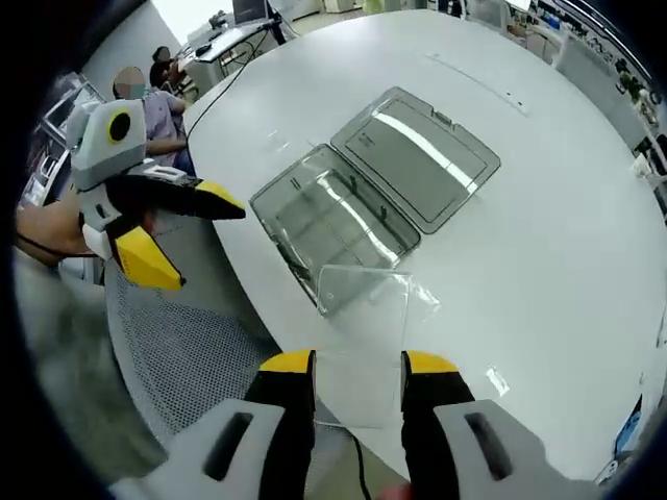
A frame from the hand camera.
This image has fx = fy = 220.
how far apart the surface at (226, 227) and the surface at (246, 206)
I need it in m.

I get 0.044 m.

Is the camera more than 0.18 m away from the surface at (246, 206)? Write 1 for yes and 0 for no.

1

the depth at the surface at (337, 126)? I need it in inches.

I'd say 11.9 in.

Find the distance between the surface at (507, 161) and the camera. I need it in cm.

Maybe 24.7 cm.

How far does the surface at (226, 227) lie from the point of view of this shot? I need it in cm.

About 28.7 cm from the camera.

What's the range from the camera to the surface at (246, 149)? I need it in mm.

Roughly 324 mm.

